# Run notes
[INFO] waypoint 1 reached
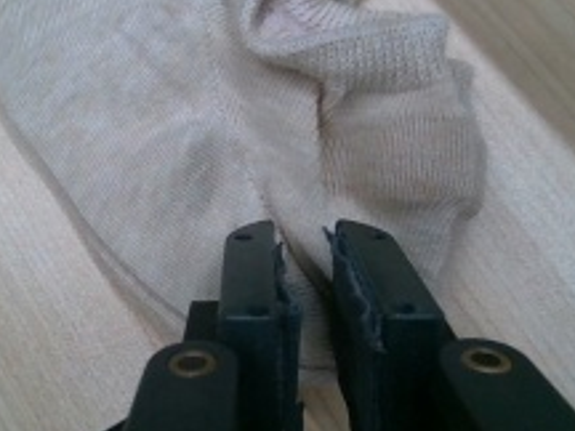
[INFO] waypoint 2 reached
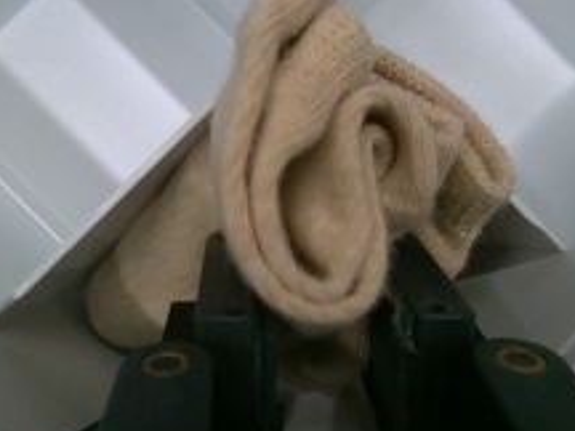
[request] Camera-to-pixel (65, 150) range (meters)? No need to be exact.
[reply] about 0.15 m
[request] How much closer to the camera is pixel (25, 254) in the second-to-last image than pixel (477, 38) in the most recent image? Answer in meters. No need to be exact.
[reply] 0.04 m
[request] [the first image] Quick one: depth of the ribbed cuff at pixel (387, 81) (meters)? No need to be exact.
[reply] about 0.10 m
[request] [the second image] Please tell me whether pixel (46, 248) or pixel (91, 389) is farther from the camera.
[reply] pixel (46, 248)
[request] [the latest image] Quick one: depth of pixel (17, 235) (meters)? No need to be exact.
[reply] about 0.14 m
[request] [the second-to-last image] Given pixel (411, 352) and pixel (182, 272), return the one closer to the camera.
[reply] pixel (411, 352)
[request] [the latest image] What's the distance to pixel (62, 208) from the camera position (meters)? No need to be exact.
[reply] about 0.14 m
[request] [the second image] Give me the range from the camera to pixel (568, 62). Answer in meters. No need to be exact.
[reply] about 0.16 m
